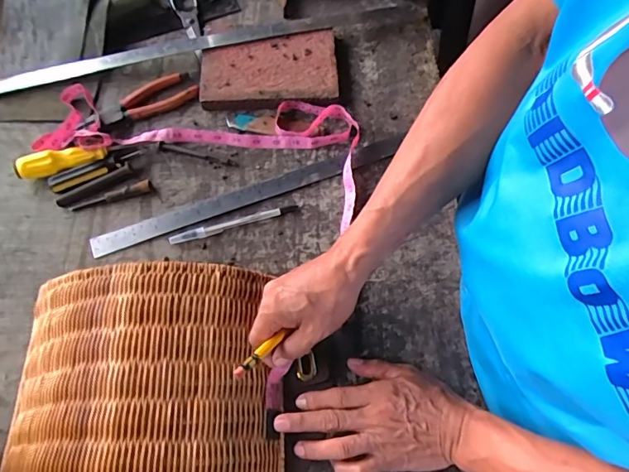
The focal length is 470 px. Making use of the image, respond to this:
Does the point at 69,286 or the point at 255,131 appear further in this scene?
the point at 255,131

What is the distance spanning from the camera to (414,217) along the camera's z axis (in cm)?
39.9

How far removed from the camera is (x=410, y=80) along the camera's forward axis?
663 millimetres

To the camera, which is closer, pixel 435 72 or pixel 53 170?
pixel 53 170

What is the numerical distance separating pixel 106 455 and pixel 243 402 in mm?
118

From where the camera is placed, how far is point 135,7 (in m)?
0.699

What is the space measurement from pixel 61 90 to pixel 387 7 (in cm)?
48.5

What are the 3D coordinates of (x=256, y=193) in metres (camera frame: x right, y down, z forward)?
(-0.070, -0.052, 0.570)

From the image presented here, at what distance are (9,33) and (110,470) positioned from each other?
634 millimetres

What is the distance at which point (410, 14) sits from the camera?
0.706 metres

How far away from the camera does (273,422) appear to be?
0.435 m

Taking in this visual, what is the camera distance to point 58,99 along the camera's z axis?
62.5 cm

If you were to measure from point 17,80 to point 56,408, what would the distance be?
46.7 centimetres

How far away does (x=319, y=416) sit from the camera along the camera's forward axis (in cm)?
42.9

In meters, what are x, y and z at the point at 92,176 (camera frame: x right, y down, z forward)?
(-0.270, -0.072, 0.569)

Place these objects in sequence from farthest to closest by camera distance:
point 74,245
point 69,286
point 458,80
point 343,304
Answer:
1. point 74,245
2. point 69,286
3. point 343,304
4. point 458,80

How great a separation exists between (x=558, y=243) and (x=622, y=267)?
0.156 feet

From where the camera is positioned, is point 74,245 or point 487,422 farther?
point 74,245

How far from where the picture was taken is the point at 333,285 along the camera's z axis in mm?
402

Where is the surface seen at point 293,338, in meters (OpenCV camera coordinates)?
(-0.019, 0.093, 0.426)

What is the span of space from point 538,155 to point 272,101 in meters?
0.404

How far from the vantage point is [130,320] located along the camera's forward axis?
0.428 m

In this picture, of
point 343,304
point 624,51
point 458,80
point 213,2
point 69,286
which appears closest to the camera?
point 624,51
